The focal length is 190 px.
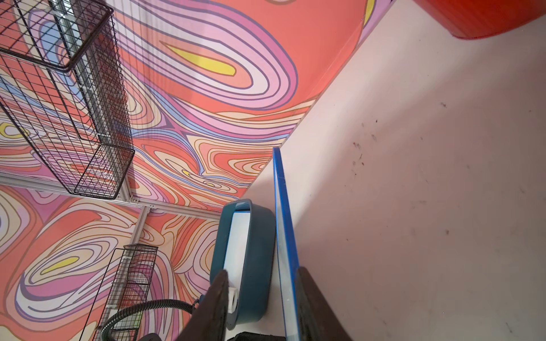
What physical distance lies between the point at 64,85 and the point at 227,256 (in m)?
0.605

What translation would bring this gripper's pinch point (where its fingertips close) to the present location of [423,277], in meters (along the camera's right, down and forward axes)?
(0.144, 0.040, 0.078)

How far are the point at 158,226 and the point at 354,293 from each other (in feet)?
2.888

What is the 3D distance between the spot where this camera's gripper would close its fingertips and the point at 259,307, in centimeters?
36.6

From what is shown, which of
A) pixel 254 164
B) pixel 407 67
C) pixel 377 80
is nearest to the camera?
pixel 407 67

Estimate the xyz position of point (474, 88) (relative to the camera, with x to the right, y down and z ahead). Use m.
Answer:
(0.189, -0.069, 0.172)

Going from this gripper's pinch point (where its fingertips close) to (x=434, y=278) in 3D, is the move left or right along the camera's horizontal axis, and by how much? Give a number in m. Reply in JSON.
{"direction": "right", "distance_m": 0.148}

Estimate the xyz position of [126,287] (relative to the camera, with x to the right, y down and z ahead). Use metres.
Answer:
(-0.515, 0.407, 0.715)

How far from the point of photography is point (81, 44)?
0.330m

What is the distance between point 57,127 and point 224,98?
19.23 inches

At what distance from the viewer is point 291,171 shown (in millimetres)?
453

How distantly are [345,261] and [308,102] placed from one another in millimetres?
335

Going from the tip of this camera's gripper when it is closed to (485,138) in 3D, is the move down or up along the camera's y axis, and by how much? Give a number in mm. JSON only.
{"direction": "up", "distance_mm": 75}

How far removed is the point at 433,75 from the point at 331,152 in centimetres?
15.7

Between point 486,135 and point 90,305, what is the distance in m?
1.055

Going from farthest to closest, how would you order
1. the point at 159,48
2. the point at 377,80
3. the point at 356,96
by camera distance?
the point at 159,48 → the point at 356,96 → the point at 377,80

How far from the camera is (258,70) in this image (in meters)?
0.406

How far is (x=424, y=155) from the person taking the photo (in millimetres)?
196

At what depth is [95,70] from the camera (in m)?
0.373

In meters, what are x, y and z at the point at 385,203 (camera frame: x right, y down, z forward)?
(0.141, 0.036, 0.222)

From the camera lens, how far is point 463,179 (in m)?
0.164

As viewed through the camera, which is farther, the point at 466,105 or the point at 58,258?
the point at 58,258

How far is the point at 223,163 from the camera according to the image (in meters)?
0.666

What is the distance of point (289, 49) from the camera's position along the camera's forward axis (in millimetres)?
371

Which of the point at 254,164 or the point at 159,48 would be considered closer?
the point at 159,48

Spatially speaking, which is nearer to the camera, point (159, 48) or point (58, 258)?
point (159, 48)

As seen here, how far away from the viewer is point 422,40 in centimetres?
22.7
